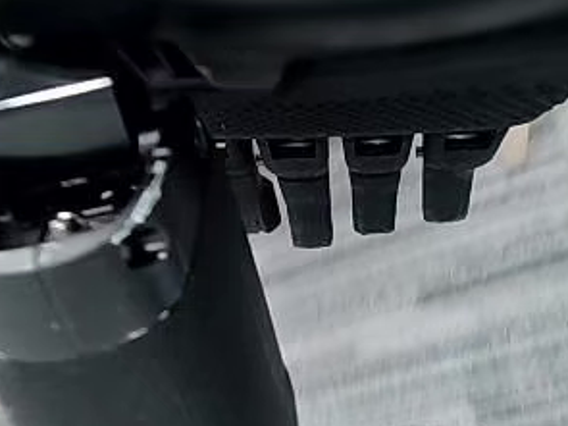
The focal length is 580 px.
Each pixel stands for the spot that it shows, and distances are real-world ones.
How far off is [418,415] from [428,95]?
52.2 cm

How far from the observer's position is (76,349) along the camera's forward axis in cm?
6.4

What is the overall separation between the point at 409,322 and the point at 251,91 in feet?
1.724

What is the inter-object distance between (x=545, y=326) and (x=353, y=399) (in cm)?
19.5

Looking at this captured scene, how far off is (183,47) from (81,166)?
1.8 centimetres

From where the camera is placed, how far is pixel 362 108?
2.82 inches

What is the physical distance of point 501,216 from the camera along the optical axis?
56.0 centimetres

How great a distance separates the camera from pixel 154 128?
6.6 centimetres

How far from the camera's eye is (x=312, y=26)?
54mm

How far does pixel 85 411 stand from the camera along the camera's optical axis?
0.069m

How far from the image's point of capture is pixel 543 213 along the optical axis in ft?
1.802

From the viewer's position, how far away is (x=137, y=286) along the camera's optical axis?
6.3cm

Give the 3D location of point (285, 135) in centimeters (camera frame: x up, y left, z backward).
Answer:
(1.0, 0.0, -7.8)

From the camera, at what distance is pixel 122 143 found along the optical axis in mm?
63

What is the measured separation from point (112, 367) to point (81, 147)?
25mm

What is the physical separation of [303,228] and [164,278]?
0.088 m

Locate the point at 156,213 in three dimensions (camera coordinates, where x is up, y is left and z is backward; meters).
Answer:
(0.000, 0.013, -0.062)

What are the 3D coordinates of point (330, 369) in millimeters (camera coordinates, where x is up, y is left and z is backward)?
(-158, -47, -575)
